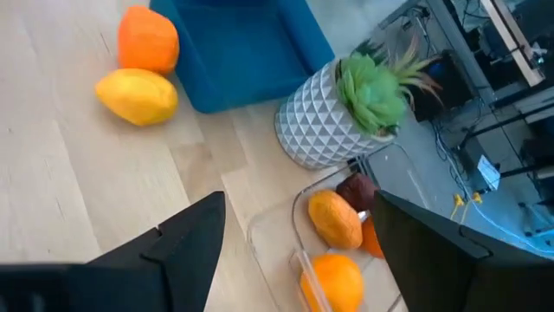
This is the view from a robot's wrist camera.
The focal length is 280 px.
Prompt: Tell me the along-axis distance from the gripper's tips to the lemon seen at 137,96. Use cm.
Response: Roughly 18.0 centimeters

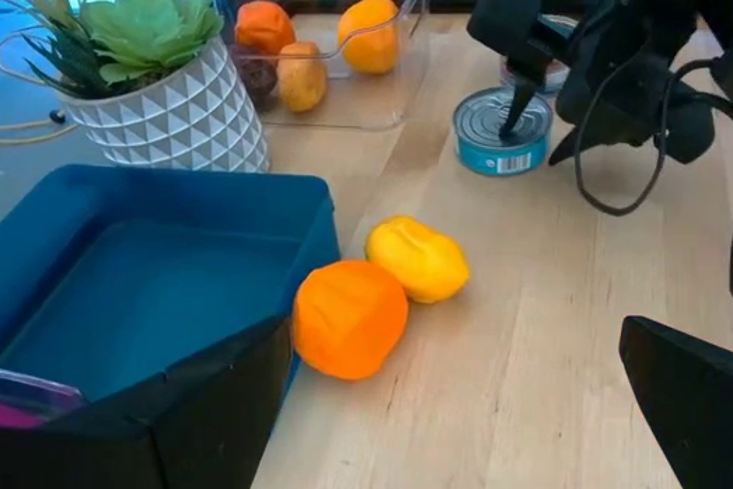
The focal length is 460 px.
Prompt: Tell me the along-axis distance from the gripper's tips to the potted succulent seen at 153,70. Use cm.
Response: Roughly 28.4 centimeters

